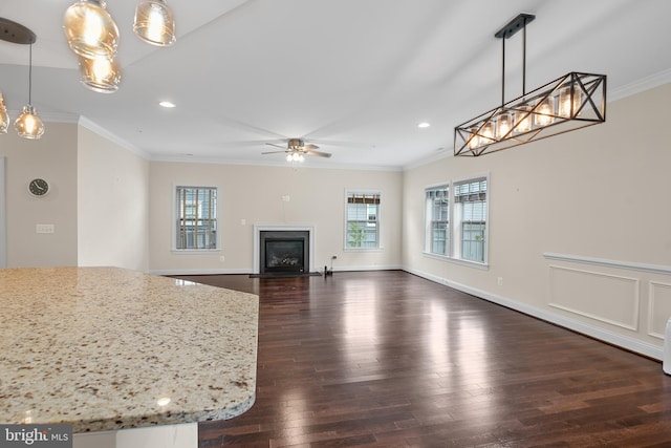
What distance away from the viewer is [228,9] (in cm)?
212

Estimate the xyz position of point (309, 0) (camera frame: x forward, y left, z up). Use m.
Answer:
(2.10, 0.16, 1.42)

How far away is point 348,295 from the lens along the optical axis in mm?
5742

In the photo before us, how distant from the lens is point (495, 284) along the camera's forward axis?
17.4ft

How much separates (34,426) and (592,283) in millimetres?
4754

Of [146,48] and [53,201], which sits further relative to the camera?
[53,201]

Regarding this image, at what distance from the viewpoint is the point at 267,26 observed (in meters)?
2.39

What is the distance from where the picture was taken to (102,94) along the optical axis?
3.69 meters

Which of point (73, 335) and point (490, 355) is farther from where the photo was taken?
point (490, 355)

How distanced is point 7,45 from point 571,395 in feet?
16.9

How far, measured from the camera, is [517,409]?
2.34 m

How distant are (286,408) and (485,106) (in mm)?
3899

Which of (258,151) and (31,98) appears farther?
(258,151)

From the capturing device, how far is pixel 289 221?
7953 millimetres

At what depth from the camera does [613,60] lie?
9.41 ft

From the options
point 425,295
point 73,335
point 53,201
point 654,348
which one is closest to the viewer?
point 73,335

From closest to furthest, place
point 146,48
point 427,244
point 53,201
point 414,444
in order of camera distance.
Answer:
point 414,444
point 146,48
point 53,201
point 427,244

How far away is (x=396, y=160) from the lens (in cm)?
756

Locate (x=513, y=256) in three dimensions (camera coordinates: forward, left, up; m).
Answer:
(4.95, -2.66, -0.49)

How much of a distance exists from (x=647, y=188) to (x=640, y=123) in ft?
2.20

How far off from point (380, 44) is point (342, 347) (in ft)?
9.26

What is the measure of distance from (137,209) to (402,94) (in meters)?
5.63

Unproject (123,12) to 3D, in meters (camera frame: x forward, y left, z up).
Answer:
(2.15, 1.38, 1.38)
